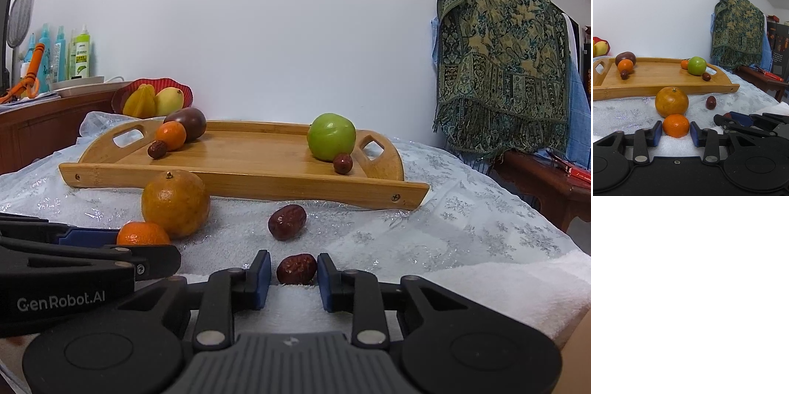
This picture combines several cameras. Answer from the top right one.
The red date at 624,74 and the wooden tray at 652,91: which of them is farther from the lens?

The red date.

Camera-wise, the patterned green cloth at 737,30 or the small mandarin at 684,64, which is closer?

The small mandarin.

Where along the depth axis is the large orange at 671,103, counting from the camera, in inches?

6.8 in.

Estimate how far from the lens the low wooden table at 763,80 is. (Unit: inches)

23.0 in.

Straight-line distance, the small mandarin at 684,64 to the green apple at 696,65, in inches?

2.7 in.

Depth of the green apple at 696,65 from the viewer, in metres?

0.342 m.

